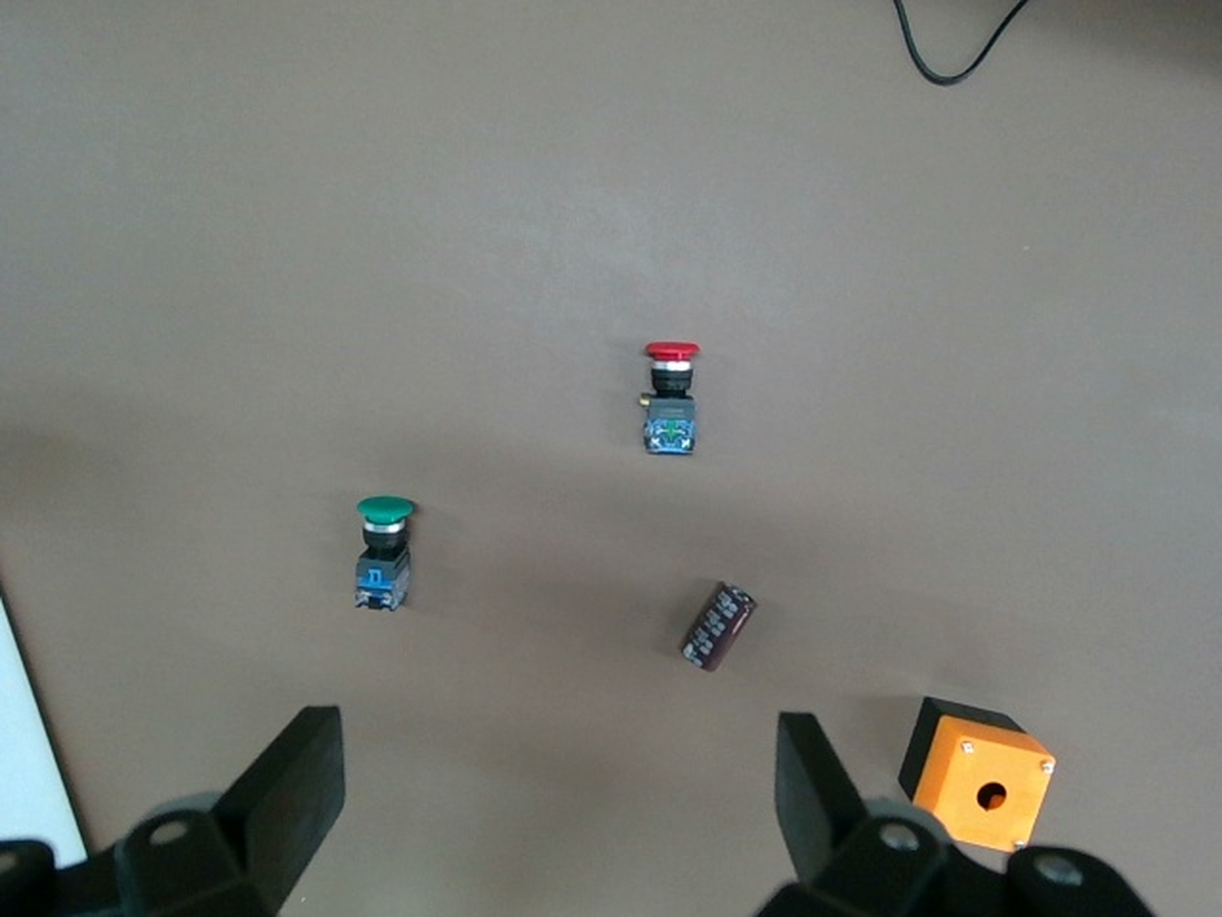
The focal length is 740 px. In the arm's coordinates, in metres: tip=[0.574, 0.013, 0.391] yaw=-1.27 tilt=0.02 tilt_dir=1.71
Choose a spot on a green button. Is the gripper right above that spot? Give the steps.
Green button: pixel (384, 511)
Going straight down, the gripper lands at: (605, 481)
Offset right in the picture ≈ -0.157 m
Offset up in the picture ≈ -0.014 m
Picture right, in the arm's axes = (cos(yaw), sin(yaw)) = (cos(-1.27), sin(-1.27)) = (0.296, -0.955)
Picture up, in the arm's axes = (-sin(yaw), cos(yaw)) = (0.955, 0.296)
Move = offset right · picture right + offset up · picture up = -0.157 · (0.296, -0.955) + (-0.014) · (0.955, 0.296) = (-0.060, 0.146) m
New position = tip + move = (0.574, 0.013) + (-0.060, 0.146) = (0.514, 0.159) m
Length of the move = √((-0.060)² + 0.146²) = 0.158 m
Lined up (within 0.02 m)? 0.158 ≥ 0.02, so no
